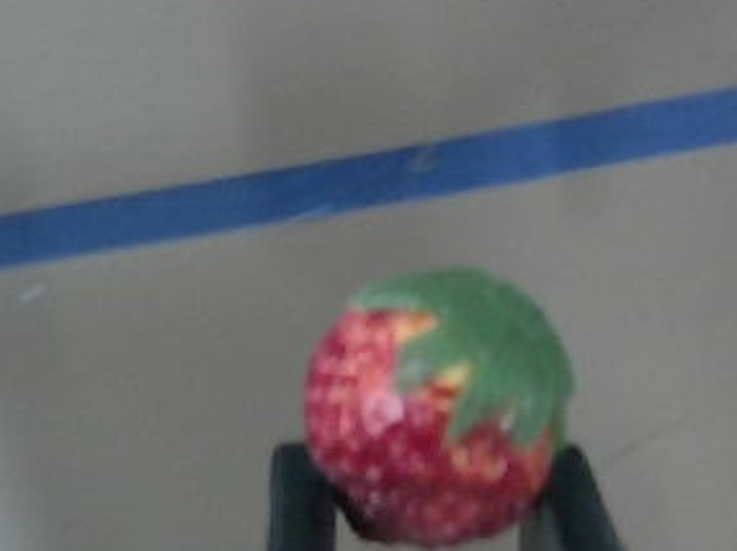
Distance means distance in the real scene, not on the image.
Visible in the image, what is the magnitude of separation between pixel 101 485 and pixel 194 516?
0.02 meters

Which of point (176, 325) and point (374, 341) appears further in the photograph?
point (176, 325)

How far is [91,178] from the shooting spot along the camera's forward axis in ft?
0.62

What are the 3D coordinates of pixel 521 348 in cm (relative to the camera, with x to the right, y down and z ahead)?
(1.7, 0.8, 13.6)

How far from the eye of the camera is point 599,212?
0.653 ft

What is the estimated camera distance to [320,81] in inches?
7.40

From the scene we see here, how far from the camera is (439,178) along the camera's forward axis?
0.640ft

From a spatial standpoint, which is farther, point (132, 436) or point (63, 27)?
point (132, 436)

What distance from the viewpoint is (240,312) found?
0.656 feet

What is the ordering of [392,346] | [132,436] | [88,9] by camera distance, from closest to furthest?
[392,346] < [88,9] < [132,436]

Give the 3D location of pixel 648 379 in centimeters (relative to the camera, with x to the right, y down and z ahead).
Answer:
(4.8, 1.8, 21.0)

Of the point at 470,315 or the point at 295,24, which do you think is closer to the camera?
the point at 470,315

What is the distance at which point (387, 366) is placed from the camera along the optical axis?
13.5 centimetres

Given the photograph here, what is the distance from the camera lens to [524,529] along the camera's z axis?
14.9 cm

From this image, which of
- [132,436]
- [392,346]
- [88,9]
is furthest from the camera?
[132,436]

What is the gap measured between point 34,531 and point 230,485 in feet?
0.12

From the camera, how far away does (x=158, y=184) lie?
192 mm

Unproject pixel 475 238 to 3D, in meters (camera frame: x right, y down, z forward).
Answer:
(0.018, -0.006, 0.199)

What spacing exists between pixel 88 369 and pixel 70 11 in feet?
0.20

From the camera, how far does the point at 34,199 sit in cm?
19.1

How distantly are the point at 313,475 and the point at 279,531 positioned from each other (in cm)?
1.6

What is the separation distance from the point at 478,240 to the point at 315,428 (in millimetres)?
66
